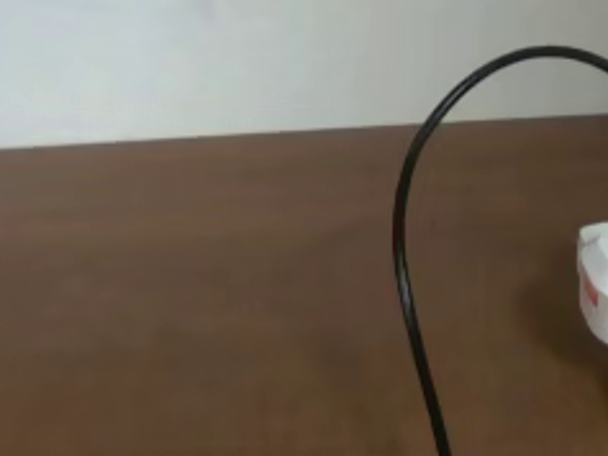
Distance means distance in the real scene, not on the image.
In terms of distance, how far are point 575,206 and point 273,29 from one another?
24.5 cm

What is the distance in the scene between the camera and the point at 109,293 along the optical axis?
1.512ft

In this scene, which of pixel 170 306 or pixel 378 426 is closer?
pixel 378 426

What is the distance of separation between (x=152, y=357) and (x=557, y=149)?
12.70 inches

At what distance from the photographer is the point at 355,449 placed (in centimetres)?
34.3

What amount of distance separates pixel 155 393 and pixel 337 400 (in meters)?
0.084

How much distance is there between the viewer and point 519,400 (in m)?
0.358

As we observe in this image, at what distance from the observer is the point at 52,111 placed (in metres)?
0.627

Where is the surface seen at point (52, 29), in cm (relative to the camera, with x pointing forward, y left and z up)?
(59.7, 17.6, 14.0)

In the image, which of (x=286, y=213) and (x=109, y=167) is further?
(x=109, y=167)

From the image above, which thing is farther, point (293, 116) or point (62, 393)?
point (293, 116)

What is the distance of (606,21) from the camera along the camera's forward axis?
0.582m

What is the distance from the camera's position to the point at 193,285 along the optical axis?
461 mm

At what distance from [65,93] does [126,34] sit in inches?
2.61

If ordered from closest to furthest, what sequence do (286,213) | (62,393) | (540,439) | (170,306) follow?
(540,439) < (62,393) < (170,306) < (286,213)

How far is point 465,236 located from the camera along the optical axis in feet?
1.578

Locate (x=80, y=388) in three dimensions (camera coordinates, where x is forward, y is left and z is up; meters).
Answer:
(0.393, 0.102, -0.074)

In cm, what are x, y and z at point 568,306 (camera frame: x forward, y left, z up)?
(41.5, -13.5, -4.0)

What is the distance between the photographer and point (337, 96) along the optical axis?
61.6cm

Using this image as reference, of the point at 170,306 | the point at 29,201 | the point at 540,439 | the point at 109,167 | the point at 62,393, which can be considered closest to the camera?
the point at 540,439

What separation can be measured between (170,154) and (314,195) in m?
0.132

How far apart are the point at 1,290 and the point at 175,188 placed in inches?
5.51

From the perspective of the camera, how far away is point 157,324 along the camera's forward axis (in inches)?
17.04
